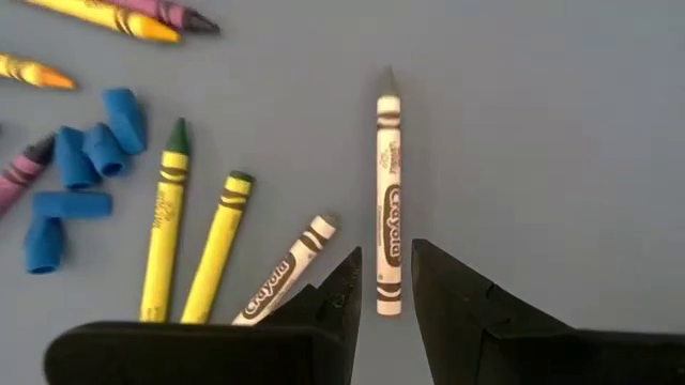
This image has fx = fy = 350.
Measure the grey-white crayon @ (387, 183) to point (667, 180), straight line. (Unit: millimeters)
About 100 millimeters apart.
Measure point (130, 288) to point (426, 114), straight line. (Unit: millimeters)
About 134 millimeters apart.
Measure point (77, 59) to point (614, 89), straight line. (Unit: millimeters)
About 210 millimeters apart.
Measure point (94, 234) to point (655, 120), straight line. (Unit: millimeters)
About 217 millimeters apart.
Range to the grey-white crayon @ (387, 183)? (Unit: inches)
4.8 inches, roughly.
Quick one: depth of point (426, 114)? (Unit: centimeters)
Looks like 13.0 centimeters.
